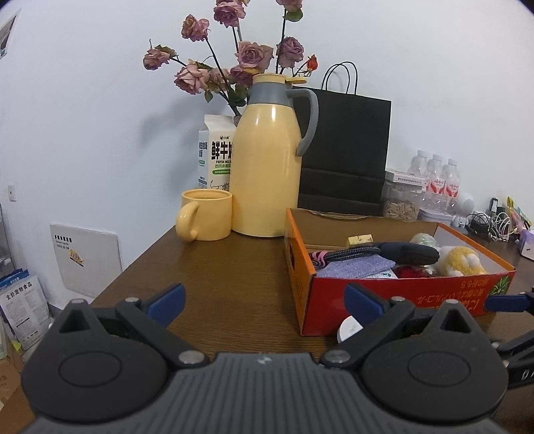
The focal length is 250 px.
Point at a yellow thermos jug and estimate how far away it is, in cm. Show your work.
Location: (269, 148)
Endpoints: (232, 145), (301, 163)
Apparent size = sqrt((301 - 232)**2 + (163 - 145)**2) = 71 px
Actual size ~ 13.2 cm
Depth = focal length * actual size / apparent size = 250 * 13.2 / 71 = 46.5 cm
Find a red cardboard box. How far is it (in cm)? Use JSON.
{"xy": [310, 231], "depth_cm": 43.0}
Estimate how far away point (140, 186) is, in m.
0.735
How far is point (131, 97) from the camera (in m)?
0.649
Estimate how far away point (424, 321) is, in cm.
7.8
